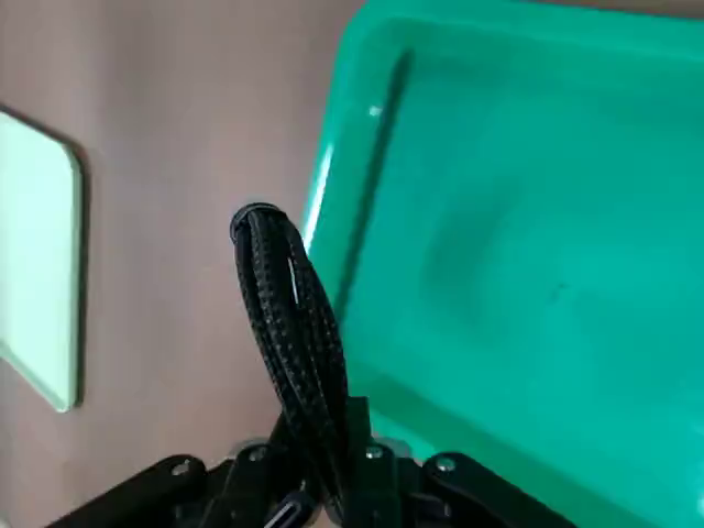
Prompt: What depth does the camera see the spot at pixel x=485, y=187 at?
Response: 9.7 inches

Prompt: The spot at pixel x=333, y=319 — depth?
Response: 5.7 inches

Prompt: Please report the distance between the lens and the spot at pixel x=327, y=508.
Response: 4.9 inches

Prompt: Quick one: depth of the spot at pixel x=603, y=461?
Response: 9.6 inches

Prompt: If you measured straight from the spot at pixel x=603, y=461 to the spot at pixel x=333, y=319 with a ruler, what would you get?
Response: 8.0 inches

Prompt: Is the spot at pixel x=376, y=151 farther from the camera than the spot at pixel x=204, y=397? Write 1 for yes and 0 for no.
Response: 0

